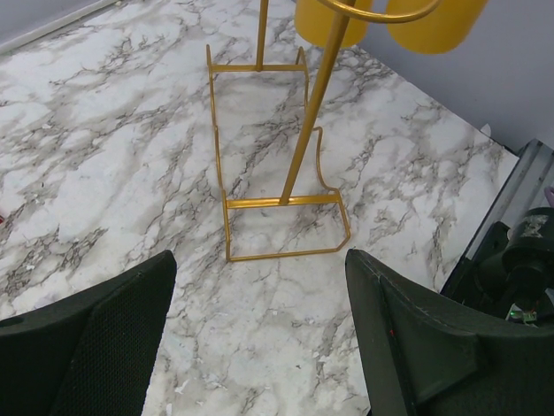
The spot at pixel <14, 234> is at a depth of 0.410 metres.
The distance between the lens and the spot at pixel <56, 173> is 0.454 metres.
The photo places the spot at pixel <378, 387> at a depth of 0.104 metres.
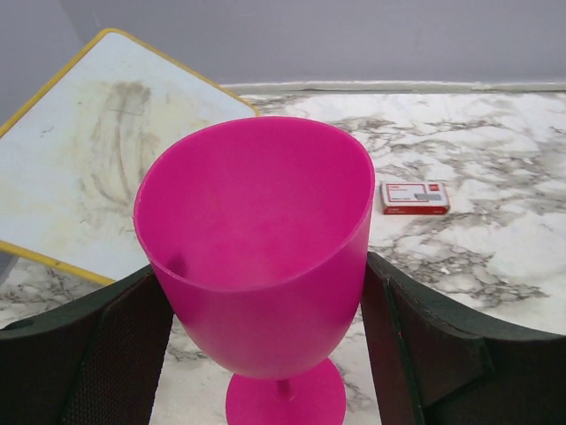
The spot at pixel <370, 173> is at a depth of 0.112 metres.
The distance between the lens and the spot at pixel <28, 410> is 0.057 metres.
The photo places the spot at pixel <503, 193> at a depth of 0.397 metres.
